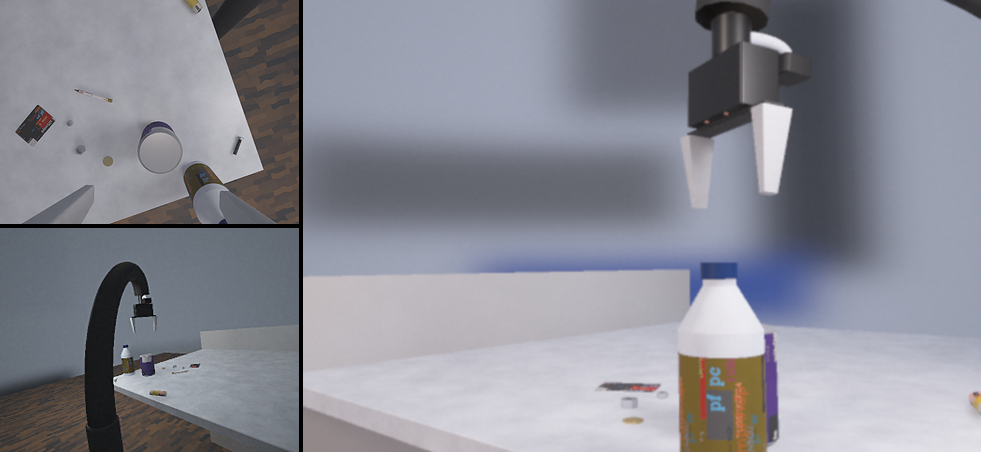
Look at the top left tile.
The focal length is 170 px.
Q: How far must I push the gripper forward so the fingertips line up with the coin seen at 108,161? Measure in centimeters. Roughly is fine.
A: 23
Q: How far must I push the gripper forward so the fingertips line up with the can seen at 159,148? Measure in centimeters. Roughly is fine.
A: 12
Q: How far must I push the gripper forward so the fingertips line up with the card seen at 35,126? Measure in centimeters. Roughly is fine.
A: 22
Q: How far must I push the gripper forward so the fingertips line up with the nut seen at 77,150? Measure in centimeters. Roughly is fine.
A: 23
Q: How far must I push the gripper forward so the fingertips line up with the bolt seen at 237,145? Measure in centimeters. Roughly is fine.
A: 23
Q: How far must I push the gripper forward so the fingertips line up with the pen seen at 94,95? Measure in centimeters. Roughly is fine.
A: 22
